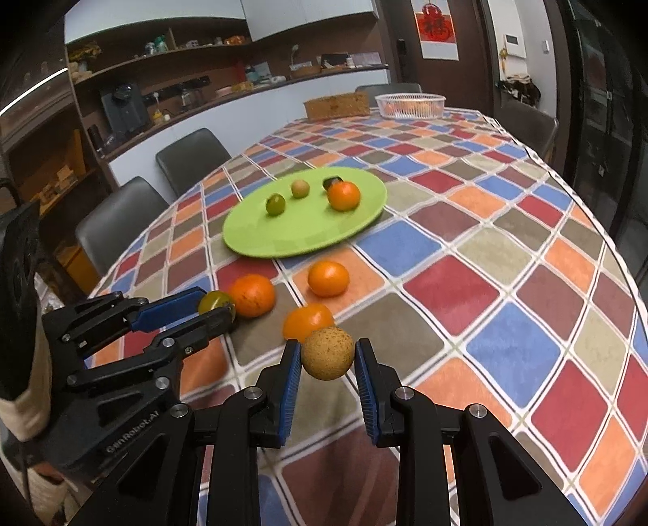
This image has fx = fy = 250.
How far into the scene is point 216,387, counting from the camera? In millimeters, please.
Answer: 173 millimeters
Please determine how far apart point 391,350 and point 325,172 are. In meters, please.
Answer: 0.308 meters
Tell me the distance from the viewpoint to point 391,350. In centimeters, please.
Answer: 17.1 centimeters
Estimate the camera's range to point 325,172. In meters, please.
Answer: 0.377 meters
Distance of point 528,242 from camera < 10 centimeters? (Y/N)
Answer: N
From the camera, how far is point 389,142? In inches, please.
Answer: 19.6 inches
